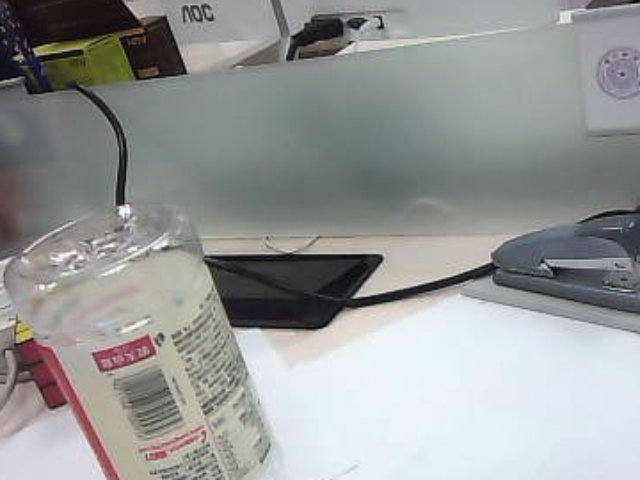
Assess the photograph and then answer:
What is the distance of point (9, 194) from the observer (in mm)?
942

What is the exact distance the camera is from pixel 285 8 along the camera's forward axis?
0.865 metres

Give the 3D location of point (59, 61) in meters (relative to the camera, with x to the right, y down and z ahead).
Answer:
(-0.316, -0.219, 1.055)

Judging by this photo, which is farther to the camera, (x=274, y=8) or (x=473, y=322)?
(x=274, y=8)

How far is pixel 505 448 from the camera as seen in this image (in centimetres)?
42.5

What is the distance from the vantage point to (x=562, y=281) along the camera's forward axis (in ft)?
1.744

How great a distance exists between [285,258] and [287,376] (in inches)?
7.23

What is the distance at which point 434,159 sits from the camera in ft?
2.158

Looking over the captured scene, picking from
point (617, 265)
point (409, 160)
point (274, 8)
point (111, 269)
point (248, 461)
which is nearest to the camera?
point (111, 269)

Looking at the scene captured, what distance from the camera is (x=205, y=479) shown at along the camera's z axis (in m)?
0.304

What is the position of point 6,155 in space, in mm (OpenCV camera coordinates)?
(-326, -88, 908)

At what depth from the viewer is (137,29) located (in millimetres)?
1108

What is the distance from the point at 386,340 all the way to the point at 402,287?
76 millimetres

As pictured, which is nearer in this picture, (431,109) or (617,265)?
(617,265)

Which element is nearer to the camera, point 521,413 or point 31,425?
point 521,413

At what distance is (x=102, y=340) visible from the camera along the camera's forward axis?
28.0cm

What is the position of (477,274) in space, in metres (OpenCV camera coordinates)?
(0.117, 0.026, 0.593)

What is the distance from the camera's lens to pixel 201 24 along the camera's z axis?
990 millimetres

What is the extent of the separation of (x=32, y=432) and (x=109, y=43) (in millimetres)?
628

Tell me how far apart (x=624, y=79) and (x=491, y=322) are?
0.627 feet

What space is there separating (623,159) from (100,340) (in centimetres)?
42.3

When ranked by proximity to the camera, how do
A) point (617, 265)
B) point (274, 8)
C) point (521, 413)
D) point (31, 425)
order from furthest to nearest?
point (274, 8)
point (31, 425)
point (617, 265)
point (521, 413)

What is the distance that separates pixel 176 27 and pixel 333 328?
56.9 centimetres
